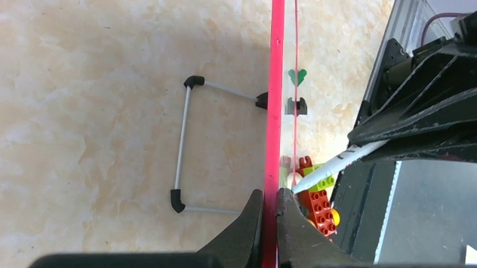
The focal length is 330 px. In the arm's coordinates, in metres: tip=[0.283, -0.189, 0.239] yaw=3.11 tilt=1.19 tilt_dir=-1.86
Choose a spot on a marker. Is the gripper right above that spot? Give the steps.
Marker: at (354, 152)
Spot straight below the gripper: (150, 218)
Gap right in the picture ≈ 0.078 m
Gap up in the picture ≈ 0.036 m
Picture right, in the arm's axes = (cos(yaw), sin(yaw)) = (cos(3.11), sin(3.11)) = (-1.000, 0.032)
Picture up, in the arm's axes = (-sin(yaw), cos(yaw)) = (-0.032, -1.000)
Move = gap right · picture right + gap up · picture up = 0.078 · (-1.000, 0.032) + 0.036 · (-0.032, -1.000) = (-0.079, -0.034) m
New position = tip + move = (0.283, -0.189) + (-0.079, -0.034) = (0.204, -0.223) m
Distance to move = √((-0.079)² + (-0.034)²) = 0.086 m
Lined up (within 0.02 m)? 0.086 ≥ 0.02, so no
